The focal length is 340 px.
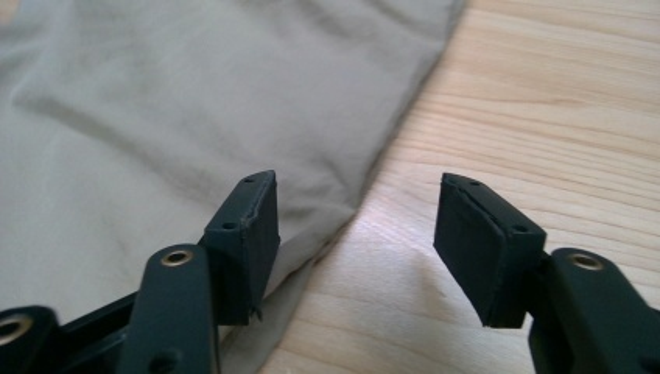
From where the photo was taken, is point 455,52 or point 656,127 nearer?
point 656,127

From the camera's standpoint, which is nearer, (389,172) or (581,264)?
(581,264)

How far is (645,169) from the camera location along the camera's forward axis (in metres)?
0.13

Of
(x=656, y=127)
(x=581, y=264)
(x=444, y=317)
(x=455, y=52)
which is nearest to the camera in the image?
(x=581, y=264)

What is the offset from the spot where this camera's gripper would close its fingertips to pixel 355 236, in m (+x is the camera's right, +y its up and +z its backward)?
(0.001, -0.012, -0.016)

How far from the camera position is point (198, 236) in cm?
12.5

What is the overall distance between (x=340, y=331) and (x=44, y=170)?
0.506 ft

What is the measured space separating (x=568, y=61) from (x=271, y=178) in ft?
0.53

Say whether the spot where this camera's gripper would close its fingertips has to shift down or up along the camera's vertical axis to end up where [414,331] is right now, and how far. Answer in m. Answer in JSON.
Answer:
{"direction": "down", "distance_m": 0.041}

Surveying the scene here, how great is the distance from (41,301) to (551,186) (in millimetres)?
199

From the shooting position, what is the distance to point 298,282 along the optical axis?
121mm

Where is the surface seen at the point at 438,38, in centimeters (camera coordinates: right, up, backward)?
(5.9, 8.0, -18.1)

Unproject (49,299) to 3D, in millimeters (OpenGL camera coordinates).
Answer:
(-105, -42, -126)

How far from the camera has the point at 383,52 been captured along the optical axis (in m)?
0.18

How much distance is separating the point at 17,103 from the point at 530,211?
256 mm

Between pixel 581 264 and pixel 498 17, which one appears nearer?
pixel 581 264

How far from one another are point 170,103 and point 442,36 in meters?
0.15

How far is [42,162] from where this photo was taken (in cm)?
15.9

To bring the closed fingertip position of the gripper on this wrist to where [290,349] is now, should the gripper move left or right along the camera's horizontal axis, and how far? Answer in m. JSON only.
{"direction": "left", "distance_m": 0.022}

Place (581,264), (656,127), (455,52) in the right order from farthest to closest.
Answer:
(455,52)
(656,127)
(581,264)

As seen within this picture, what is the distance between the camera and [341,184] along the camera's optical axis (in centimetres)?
13.7

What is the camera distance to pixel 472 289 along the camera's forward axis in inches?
3.25

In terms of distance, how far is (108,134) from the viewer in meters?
0.16

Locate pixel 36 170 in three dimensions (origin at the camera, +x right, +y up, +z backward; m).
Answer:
(-0.137, 0.008, -0.157)

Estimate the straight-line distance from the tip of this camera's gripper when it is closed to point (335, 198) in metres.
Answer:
0.02

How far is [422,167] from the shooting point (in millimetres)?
141

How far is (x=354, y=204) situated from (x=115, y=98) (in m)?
0.14
